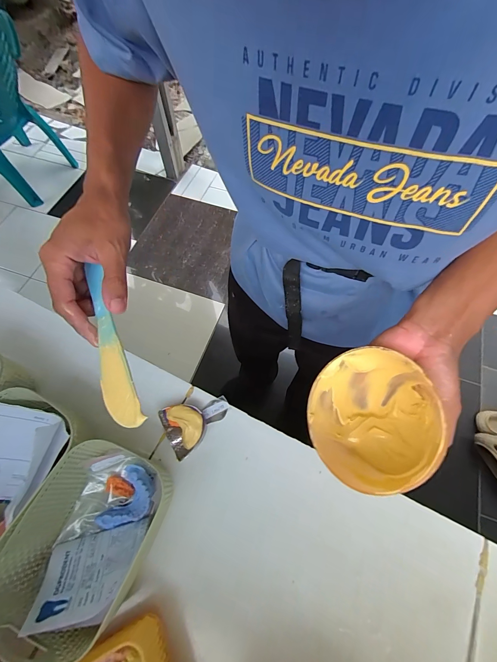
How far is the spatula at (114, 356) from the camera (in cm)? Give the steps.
Endpoints: (84, 266), (131, 428)
Actual size ≈ 14.6 cm
Size in the image = sqrt((131 - 84)^2 + (428 - 266)^2) = 169 px
Focal length ≈ 290 px
Depth = focal length * actual size / size in the image = 290 * 14.6 / 169 = 25.1 cm
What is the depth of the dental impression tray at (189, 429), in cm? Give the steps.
Endpoints: (165, 435), (229, 404)
Actual size ≈ 9.4 cm
Size in the image = sqrt((229 - 165)^2 + (435 - 404)^2) = 71 px
Depth = focal length * actual size / size in the image = 290 * 9.4 / 71 = 38.4 cm
